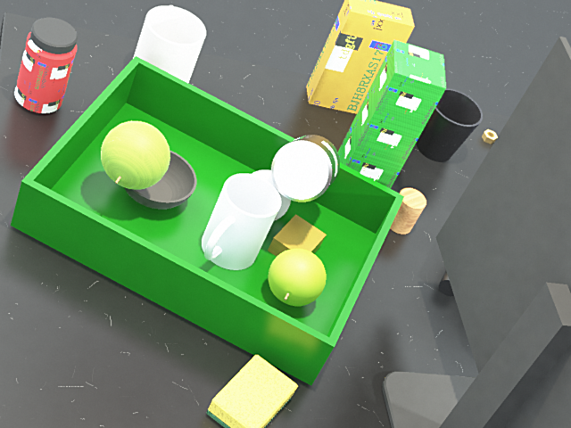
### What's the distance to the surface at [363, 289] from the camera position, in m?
Depth: 1.52 metres.

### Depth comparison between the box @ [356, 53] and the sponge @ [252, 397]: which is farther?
The box, by depth.

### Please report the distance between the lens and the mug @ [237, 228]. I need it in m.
1.42 metres.

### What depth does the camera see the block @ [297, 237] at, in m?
That's 1.51 metres.

